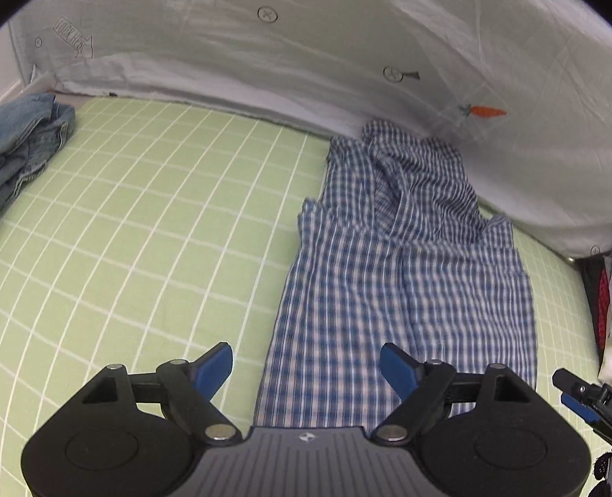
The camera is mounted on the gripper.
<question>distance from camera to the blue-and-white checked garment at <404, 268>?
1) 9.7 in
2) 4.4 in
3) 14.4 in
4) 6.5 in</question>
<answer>1)</answer>
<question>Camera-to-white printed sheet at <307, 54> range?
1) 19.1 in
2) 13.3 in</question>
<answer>2)</answer>
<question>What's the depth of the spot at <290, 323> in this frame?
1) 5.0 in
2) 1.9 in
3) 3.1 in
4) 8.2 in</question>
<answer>4)</answer>
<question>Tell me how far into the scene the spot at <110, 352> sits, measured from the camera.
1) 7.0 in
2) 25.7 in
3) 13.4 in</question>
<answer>1)</answer>
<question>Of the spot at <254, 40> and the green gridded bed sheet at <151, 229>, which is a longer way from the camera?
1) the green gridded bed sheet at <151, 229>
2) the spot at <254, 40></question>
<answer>2)</answer>
